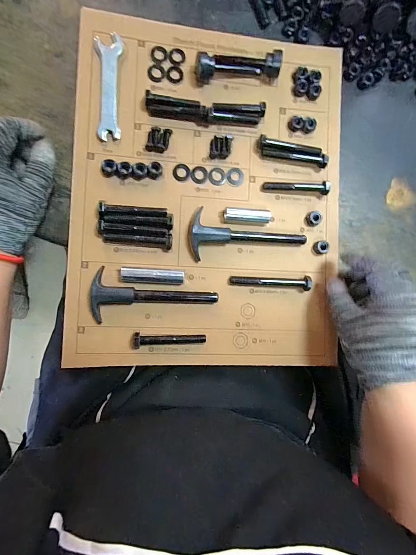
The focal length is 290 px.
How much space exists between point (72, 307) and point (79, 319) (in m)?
0.014

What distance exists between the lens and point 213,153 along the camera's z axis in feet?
1.060

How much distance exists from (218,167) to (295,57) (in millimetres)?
169

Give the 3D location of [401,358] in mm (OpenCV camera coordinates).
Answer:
(168, 70, 247)

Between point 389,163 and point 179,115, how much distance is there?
26.7cm

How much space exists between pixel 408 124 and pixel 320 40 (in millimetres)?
152

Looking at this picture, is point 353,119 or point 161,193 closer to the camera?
point 161,193

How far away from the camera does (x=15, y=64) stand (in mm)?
306

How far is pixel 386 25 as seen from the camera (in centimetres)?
33.4

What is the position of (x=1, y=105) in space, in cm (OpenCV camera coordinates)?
(-21.8, -18.0, 30.0)

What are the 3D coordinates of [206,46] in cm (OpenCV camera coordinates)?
(-0.1, -26.5, 32.7)

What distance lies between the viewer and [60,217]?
0.305m

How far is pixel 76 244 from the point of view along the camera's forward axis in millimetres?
300

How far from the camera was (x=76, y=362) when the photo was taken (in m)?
0.295

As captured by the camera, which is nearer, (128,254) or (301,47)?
(128,254)

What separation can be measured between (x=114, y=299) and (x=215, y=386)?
14.7 centimetres

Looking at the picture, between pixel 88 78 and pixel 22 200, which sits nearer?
pixel 22 200

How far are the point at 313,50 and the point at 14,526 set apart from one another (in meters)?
0.505

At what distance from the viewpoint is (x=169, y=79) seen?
1.054 ft

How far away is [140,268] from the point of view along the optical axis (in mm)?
301

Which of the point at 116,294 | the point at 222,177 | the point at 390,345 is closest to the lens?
the point at 390,345

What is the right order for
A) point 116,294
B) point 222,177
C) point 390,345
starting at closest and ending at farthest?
point 390,345
point 116,294
point 222,177

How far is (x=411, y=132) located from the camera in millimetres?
366
